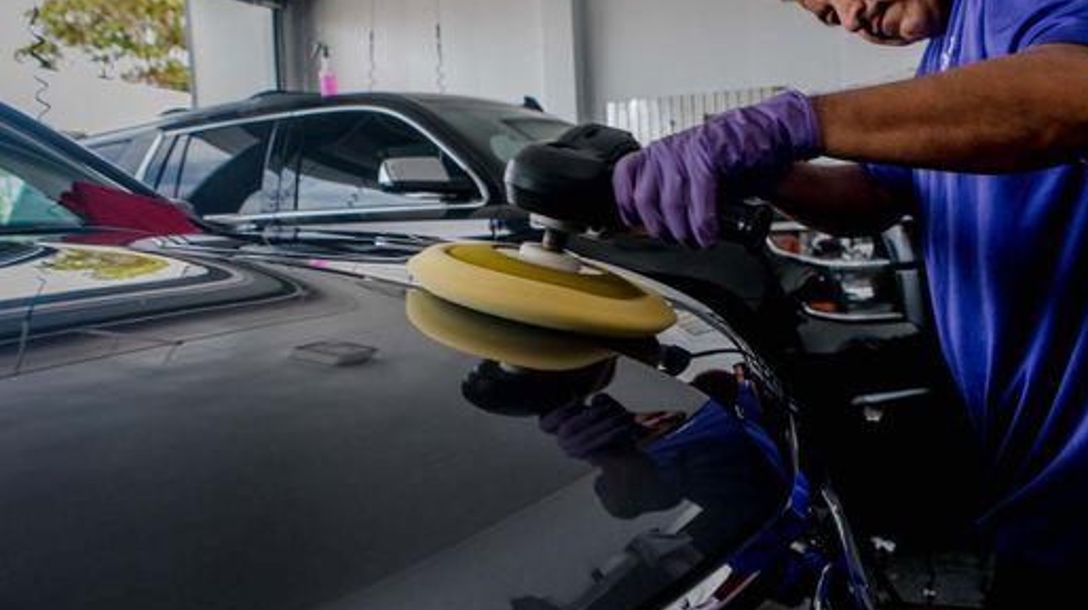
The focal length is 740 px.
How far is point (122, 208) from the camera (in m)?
1.36
